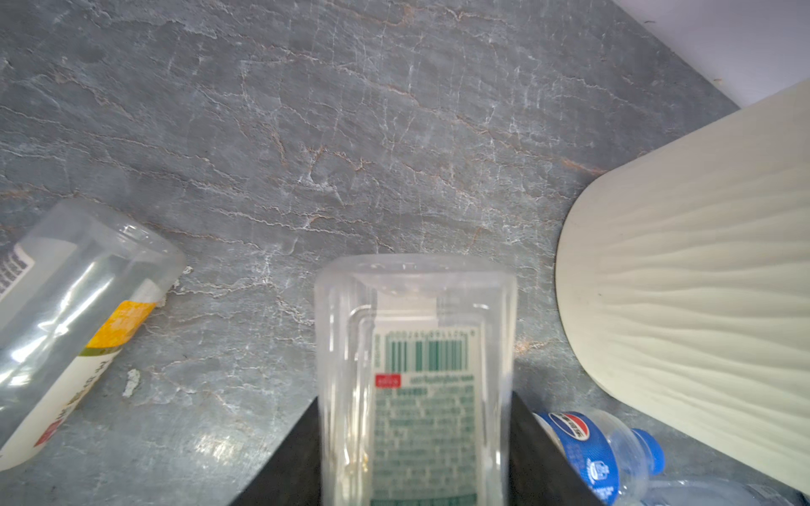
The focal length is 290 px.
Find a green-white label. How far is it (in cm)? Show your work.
Position in the image: (425, 420)
Edge pixels: (372, 416), (480, 416)
Size in pixels = 480 - 372 = 108 px
Physical size ≈ 2.6 cm
Distance = focal length * physical size / size in pixels = 290 * 2.6 / 108 = 7.0 cm
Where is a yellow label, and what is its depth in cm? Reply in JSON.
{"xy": [119, 327], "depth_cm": 14.7}
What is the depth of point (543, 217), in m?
0.261
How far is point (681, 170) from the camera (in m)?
0.178
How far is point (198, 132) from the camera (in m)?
0.194
